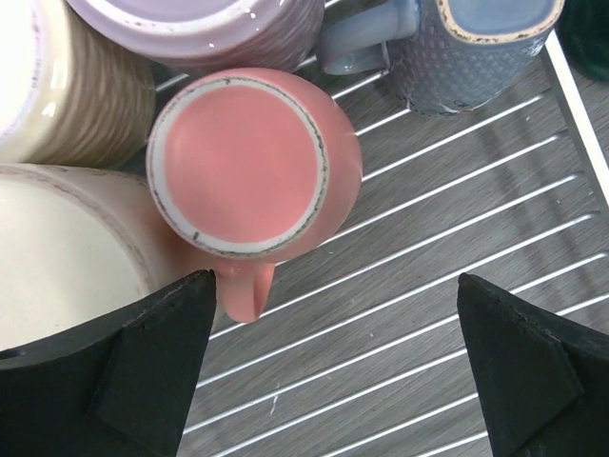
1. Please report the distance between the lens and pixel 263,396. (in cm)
29.7
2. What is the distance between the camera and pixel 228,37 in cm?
14.7
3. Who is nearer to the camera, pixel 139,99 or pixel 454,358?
pixel 139,99
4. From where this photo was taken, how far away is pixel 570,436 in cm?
7.2
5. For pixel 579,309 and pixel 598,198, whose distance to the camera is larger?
pixel 579,309
